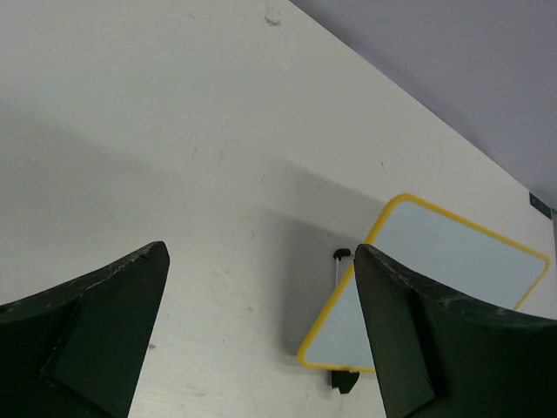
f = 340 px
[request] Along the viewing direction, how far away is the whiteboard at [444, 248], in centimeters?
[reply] approximately 35.9 cm
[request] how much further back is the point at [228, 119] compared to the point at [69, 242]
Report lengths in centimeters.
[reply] approximately 10.7 cm
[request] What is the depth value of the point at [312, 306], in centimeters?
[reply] approximately 41.4 cm
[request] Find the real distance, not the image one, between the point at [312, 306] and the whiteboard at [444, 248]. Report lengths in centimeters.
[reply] approximately 16.2 cm
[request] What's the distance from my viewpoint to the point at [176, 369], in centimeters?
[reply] approximately 32.1 cm
